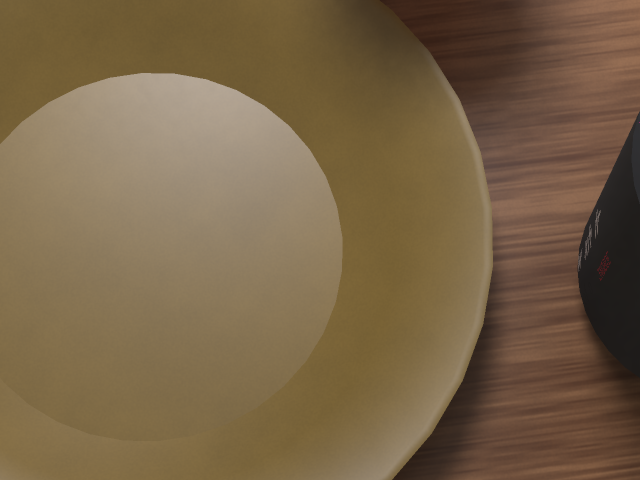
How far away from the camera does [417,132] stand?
55.4 centimetres

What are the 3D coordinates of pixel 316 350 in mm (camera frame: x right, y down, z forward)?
(-1, 34, 545)

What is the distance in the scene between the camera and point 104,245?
0.56 m

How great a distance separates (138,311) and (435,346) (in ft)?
0.31

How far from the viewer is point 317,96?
1.859 ft

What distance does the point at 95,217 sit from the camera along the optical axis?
559mm

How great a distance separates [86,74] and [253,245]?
0.261ft

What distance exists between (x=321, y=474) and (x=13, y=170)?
0.14 m

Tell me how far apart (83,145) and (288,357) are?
9.6 centimetres

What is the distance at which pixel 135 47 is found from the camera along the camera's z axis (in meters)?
0.57

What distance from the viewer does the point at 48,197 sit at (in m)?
0.56

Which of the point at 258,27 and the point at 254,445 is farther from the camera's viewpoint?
the point at 258,27

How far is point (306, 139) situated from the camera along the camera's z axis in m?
0.57

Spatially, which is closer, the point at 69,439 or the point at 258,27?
the point at 69,439

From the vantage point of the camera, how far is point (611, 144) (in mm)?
571

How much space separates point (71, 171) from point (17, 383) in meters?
0.07

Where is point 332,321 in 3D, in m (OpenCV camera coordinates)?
(0.004, 0.025, 0.548)

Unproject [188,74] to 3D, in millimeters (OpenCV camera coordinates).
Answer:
(-43, -54, 574)

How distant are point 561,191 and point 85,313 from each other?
0.16 meters

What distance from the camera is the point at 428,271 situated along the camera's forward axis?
54.2 centimetres
